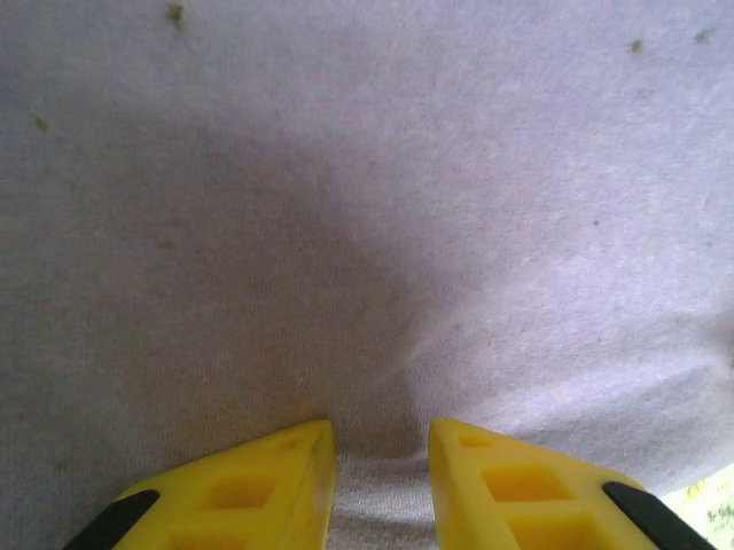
Q: Which of the spot at pixel (169, 24) and the spot at pixel (475, 356) is the camera farther from?
A: the spot at pixel (475, 356)
Q: What's the depth to the spot at pixel (83, 495)?
A: Looks like 7.9 cm.
Q: I want to know how far the spot at pixel (137, 328) is from the camera.
A: 7.7 cm.
Q: Looking at this photo, what's the depth of the spot at pixel (61, 515)?
A: Roughly 7.8 cm from the viewpoint.
Q: Any idea how far the spot at pixel (169, 24) is from the spot at pixel (336, 517)?
A: The distance is about 10.3 cm.
